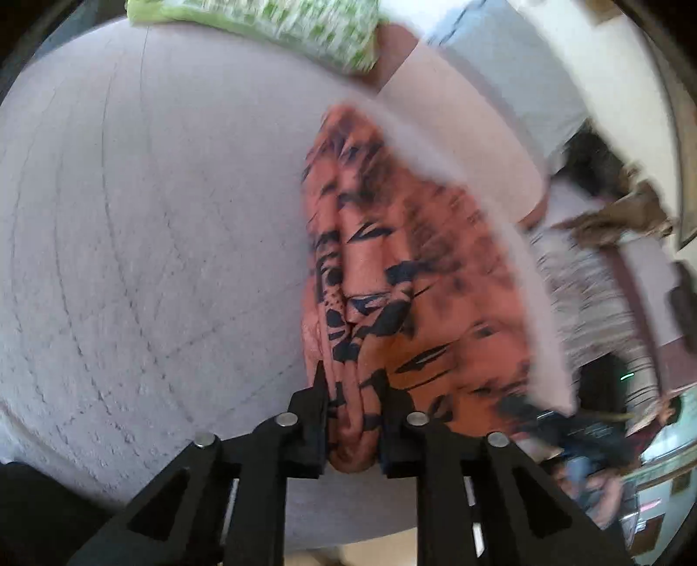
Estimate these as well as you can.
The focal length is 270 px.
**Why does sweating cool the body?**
Sweat takes heat away from the skin as it evaporates.

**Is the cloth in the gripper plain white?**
No, it isn't.

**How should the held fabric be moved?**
Keep a firm grip and lift it slowly so it doesn't slip or snag.

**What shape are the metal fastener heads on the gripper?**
They are round.

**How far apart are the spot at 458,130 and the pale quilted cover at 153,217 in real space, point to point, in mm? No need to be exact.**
736

